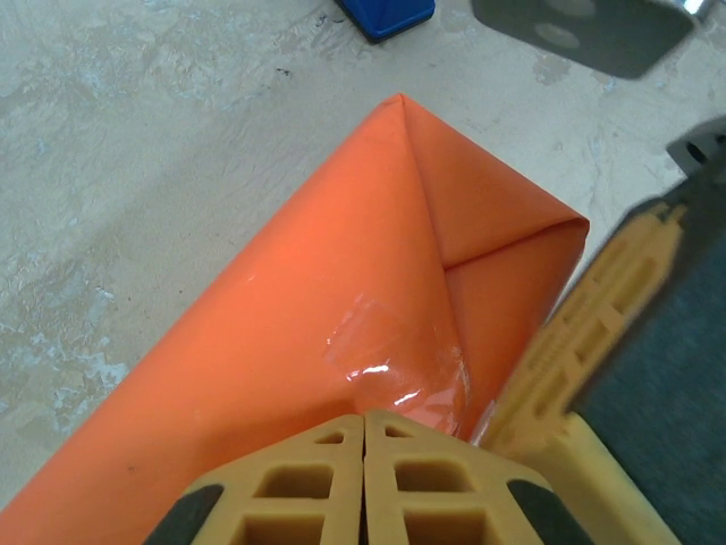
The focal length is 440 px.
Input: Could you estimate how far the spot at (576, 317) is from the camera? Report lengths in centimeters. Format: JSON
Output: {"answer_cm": 9}
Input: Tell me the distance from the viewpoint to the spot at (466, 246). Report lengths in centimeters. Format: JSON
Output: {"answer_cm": 11}
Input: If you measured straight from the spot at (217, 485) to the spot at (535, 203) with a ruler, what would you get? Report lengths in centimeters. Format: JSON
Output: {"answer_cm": 10}
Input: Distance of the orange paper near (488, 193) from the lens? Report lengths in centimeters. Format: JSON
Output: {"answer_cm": 12}
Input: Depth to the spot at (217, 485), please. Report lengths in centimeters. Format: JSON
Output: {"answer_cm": 6}
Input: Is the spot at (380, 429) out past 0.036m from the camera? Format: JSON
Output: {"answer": true}
